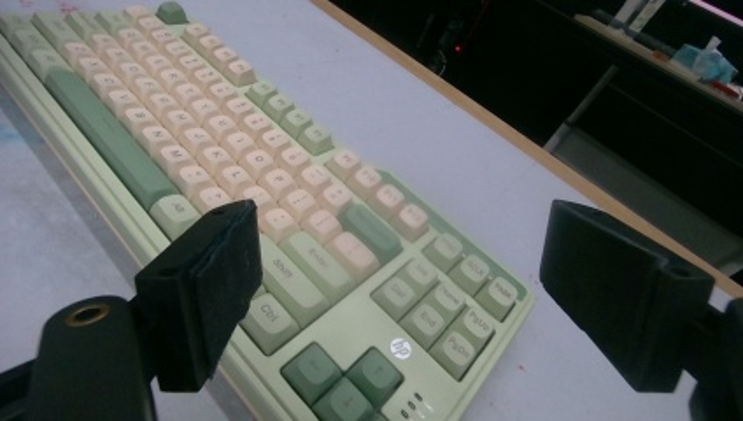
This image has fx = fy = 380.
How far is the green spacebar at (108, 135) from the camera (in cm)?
19.5
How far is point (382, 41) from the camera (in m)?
0.596
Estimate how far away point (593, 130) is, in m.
1.491
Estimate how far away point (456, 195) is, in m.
0.329
